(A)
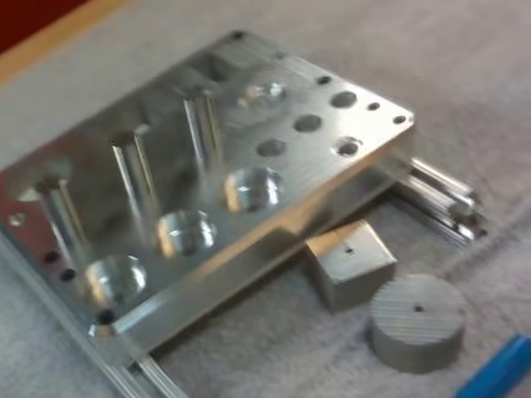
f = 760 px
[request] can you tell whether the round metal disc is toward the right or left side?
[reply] Right
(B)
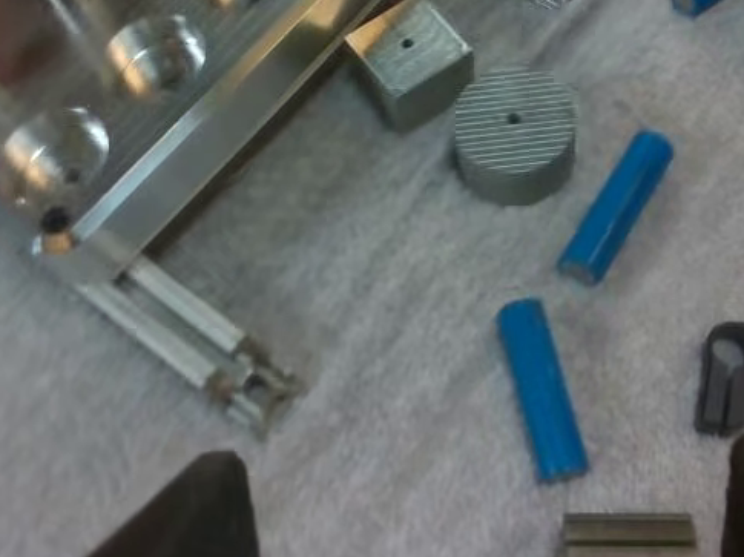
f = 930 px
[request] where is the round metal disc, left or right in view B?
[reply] Right
